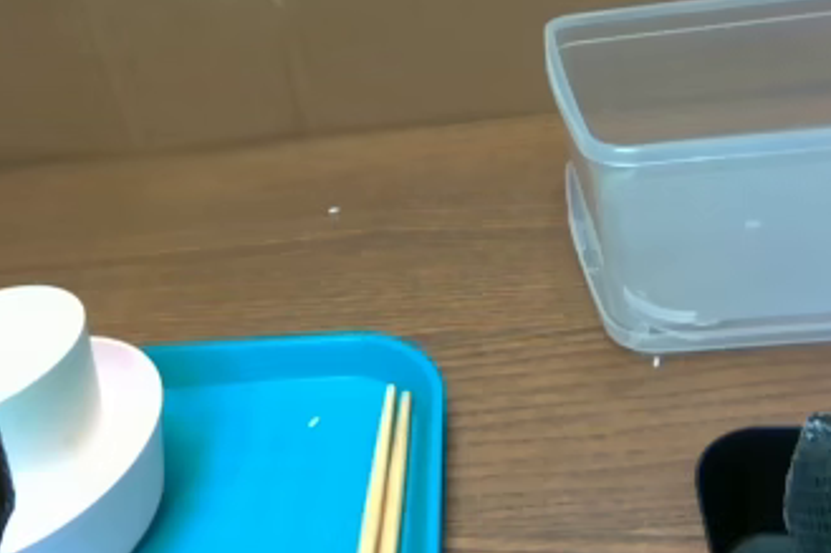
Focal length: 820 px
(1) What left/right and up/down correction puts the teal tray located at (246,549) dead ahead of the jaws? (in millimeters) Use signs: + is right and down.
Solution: [-56, 189]
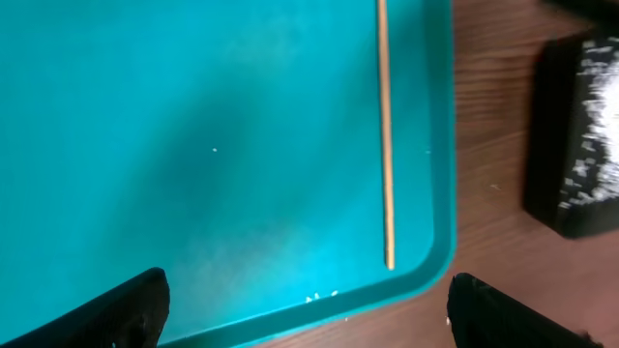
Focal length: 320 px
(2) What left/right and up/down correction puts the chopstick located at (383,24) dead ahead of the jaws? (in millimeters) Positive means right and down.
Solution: [55, -70]
